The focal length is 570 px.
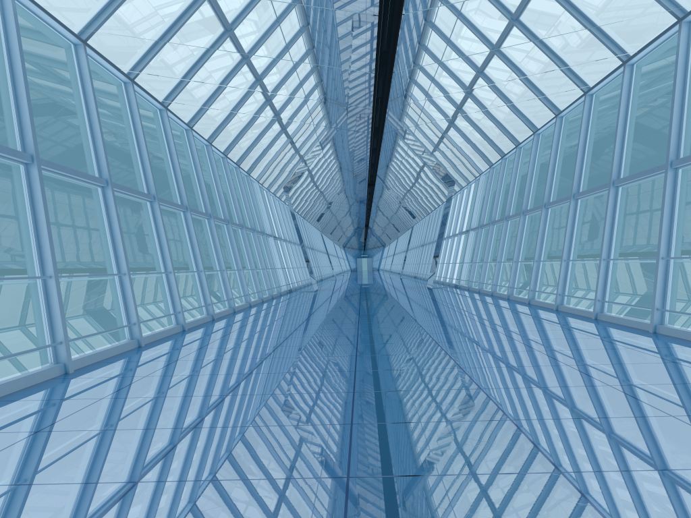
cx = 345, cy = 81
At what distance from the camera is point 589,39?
346 inches

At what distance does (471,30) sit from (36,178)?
213 inches

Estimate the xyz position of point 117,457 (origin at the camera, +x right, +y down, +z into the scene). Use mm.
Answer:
(-1240, 2052, 3111)

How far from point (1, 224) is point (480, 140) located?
103 feet

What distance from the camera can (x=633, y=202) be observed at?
3015 centimetres

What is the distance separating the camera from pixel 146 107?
34116mm

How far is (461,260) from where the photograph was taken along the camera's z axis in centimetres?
3769

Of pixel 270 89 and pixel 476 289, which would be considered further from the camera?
pixel 476 289

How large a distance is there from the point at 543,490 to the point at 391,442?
3.24 ft

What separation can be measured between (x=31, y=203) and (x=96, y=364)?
1.92 m

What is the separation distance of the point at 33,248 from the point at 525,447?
6021cm

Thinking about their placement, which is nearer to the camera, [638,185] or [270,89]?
[270,89]

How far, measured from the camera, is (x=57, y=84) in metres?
38.2

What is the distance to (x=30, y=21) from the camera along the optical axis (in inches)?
1652

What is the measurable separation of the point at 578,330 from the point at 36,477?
7307 mm

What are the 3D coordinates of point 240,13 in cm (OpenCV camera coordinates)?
(-126, -81, 686)

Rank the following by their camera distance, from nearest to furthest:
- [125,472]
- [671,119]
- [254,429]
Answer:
[125,472] < [254,429] < [671,119]

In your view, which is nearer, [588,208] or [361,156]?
[361,156]

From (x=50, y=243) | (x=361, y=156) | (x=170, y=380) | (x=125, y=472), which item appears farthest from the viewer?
(x=361, y=156)

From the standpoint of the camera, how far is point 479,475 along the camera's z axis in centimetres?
270

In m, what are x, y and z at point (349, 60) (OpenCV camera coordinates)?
(0.05, -0.28, 7.79)

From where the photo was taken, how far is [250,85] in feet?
32.5

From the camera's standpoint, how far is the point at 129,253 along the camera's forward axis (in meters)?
27.1
